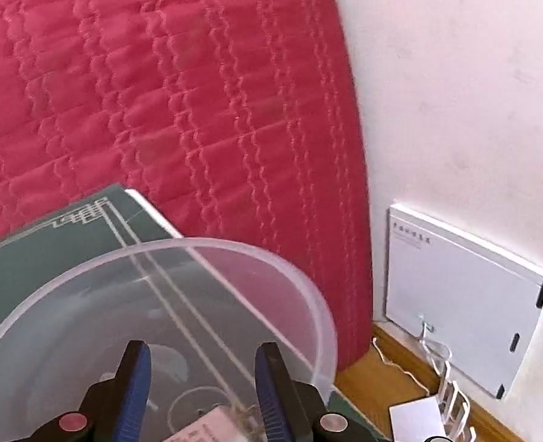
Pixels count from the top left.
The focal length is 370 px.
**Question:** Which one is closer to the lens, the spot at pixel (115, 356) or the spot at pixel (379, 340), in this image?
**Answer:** The spot at pixel (115, 356).

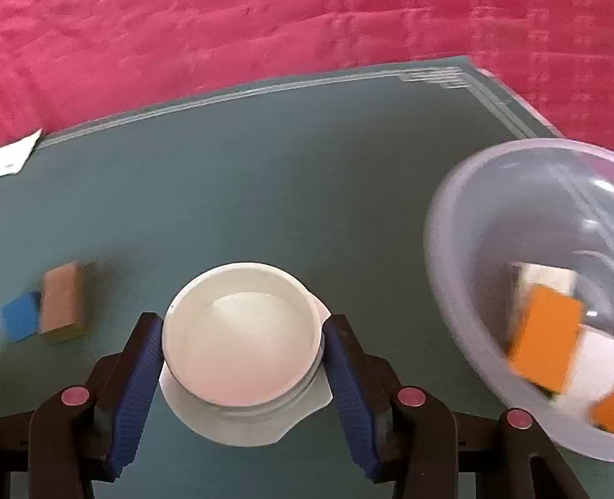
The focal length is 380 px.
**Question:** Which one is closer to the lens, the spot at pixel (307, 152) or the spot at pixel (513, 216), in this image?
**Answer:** The spot at pixel (513, 216).

